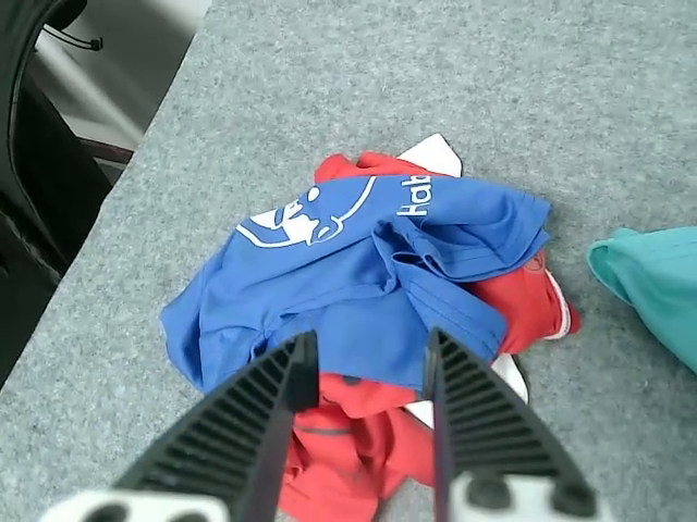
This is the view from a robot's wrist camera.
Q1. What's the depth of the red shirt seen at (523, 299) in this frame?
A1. 28 cm

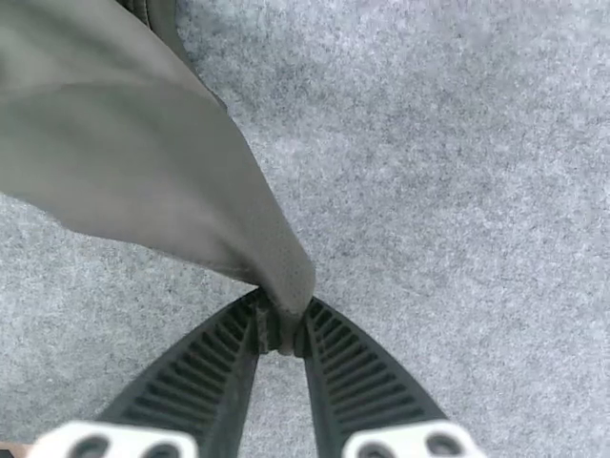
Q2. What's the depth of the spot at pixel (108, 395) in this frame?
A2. 27 cm

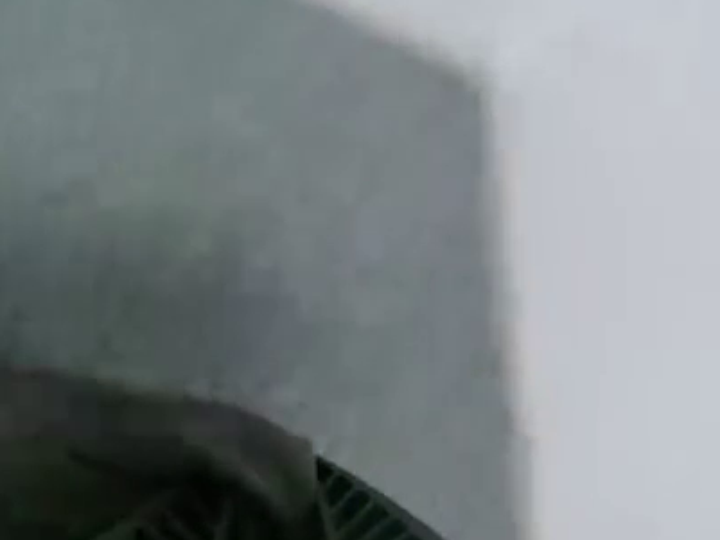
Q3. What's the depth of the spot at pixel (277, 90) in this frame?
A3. 49 cm

